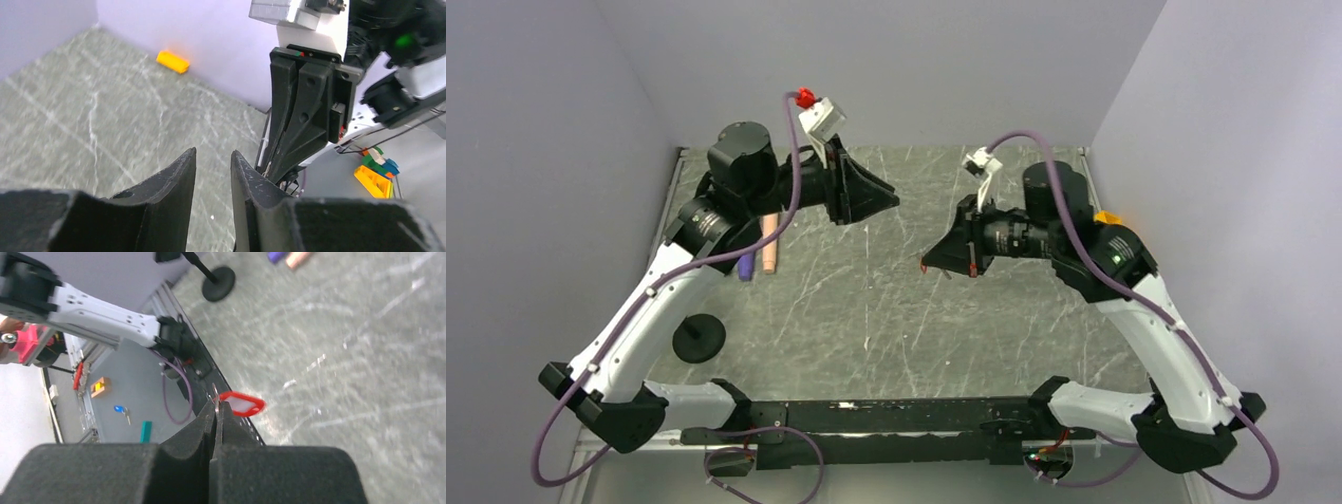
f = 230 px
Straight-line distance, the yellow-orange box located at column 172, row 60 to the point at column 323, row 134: 66.6 cm.
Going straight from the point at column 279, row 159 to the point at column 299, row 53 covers 9.8 cm.
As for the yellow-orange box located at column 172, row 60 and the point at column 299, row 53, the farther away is the yellow-orange box located at column 172, row 60.
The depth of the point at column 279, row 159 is 21.8 cm.
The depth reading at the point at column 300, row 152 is 23.6 cm.
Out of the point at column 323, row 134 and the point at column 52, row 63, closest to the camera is the point at column 323, row 134.
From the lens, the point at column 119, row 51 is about 76.7 cm away.
